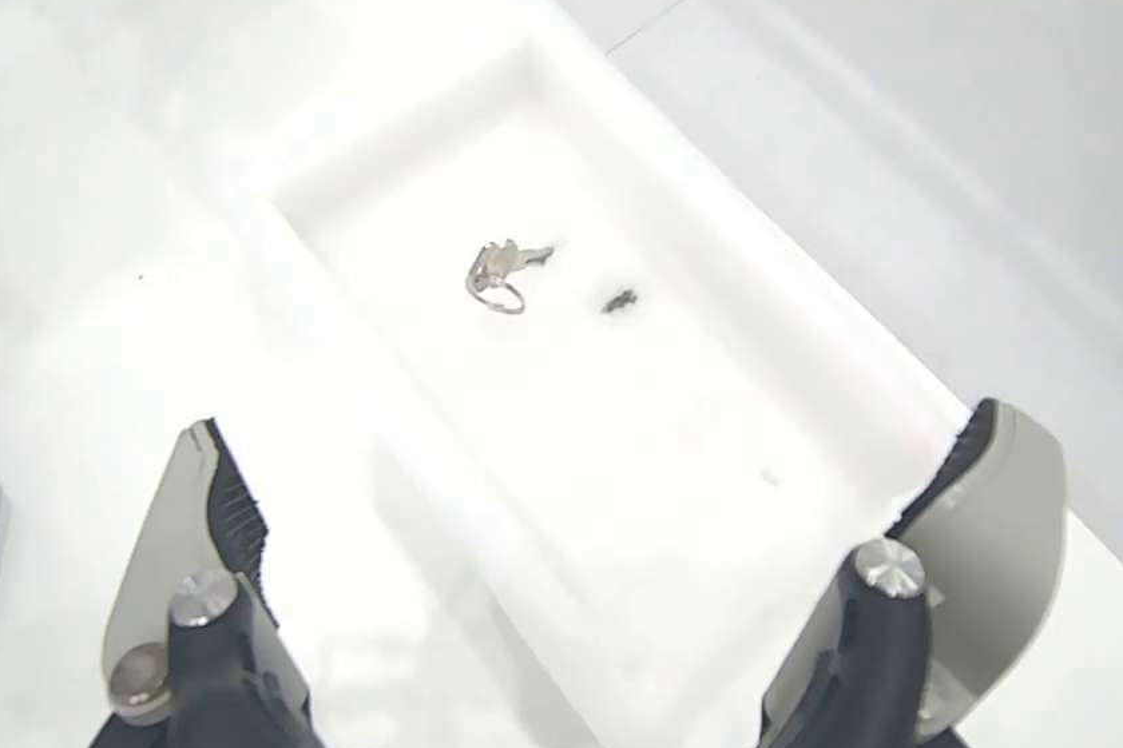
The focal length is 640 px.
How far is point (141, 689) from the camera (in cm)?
8.2
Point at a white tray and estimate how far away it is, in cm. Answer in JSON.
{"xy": [665, 197], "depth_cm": 24.9}
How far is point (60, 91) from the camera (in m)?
0.293
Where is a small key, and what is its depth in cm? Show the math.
Position in the image: (502, 269)
Endpoints: (488, 307), (518, 246)
Span in the image = √((518 − 488)² + (307 − 246)²) = 68 px
Actual span ≈ 3.0 cm
Distance from the camera = focal length × actual span / span in the image = 640 × 3.0 / 68 = 28.2 cm
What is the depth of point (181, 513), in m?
0.100
